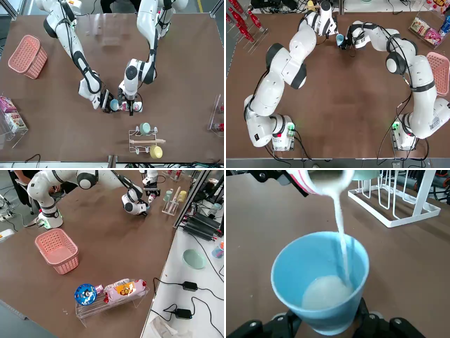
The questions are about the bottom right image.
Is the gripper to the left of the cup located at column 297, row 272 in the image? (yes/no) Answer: No
